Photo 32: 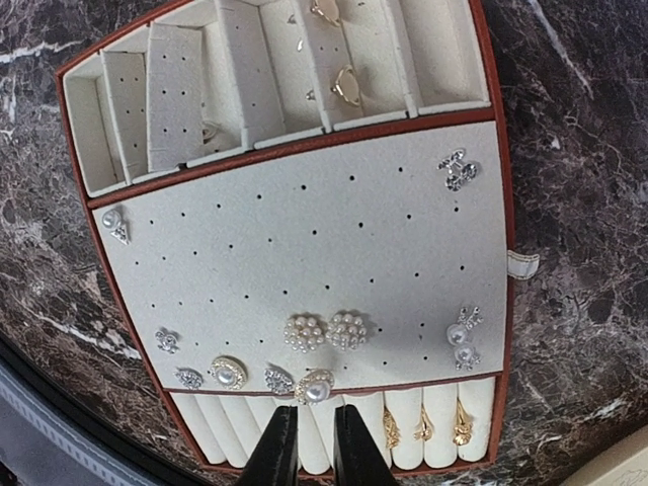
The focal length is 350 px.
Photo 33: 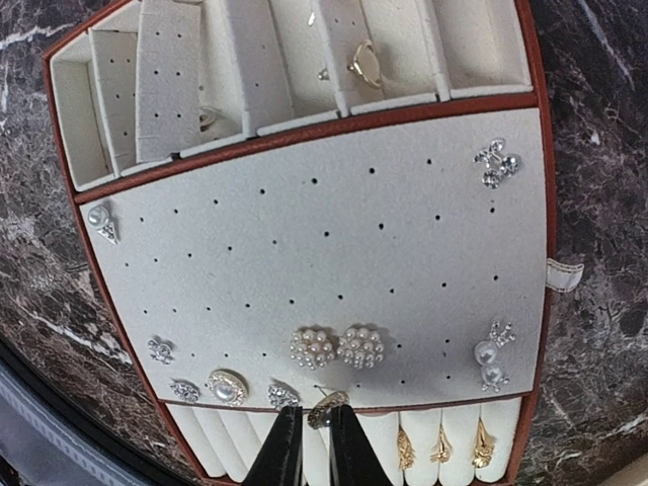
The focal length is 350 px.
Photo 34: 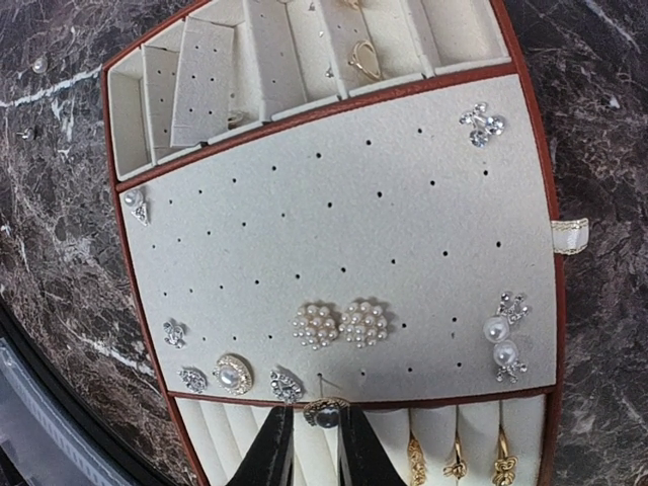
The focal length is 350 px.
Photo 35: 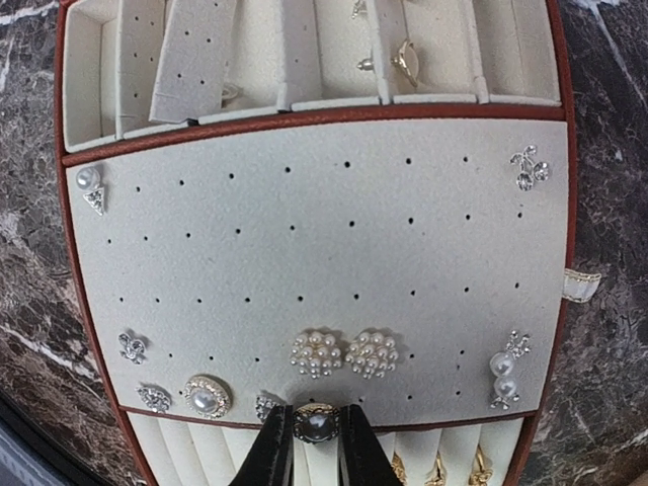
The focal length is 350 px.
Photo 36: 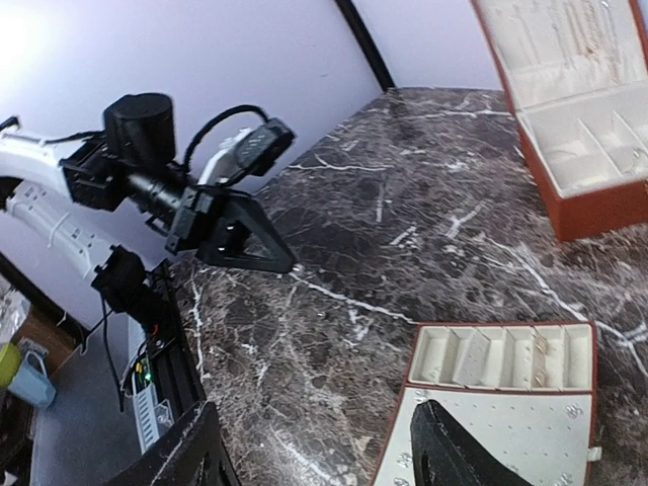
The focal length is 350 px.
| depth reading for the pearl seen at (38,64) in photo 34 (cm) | 17.2 |
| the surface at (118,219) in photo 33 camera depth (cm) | 10.4 |
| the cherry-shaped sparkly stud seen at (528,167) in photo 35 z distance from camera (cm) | 7.3 |
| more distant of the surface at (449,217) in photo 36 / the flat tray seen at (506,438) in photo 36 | surface at (449,217) in photo 36 |
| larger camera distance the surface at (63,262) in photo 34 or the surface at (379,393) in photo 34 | surface at (63,262) in photo 34 |
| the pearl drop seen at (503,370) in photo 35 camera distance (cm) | 8.1 |
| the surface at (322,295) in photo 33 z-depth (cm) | 9.6 |
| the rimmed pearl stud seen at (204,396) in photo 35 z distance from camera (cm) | 9.6 |
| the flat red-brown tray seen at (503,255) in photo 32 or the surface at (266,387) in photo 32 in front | flat red-brown tray seen at (503,255) in photo 32 |
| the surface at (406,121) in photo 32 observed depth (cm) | 9.1 |
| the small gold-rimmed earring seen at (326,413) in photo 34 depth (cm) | 8.5 |
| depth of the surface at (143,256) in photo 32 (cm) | 12.2 |
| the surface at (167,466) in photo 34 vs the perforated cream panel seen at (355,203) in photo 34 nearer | perforated cream panel seen at (355,203) in photo 34 |
